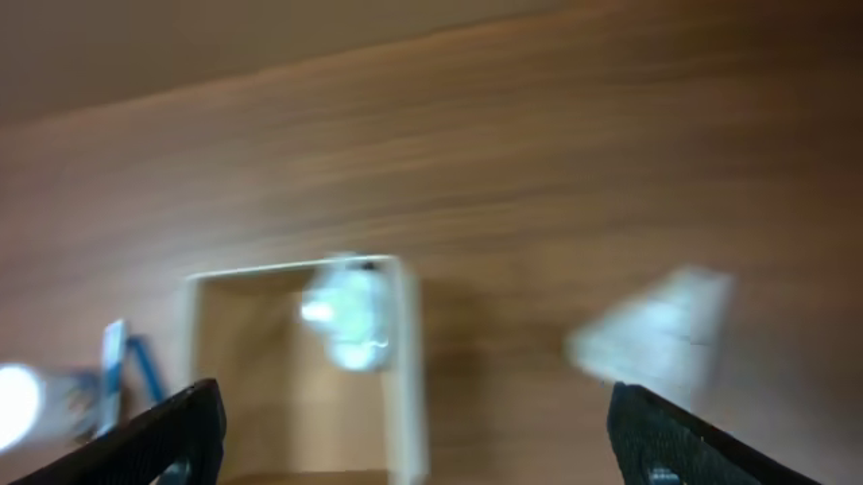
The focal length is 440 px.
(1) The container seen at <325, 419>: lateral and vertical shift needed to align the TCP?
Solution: Left: 103 millimeters and down: 269 millimeters.
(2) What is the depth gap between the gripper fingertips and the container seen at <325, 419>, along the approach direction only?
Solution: About 247 millimeters.
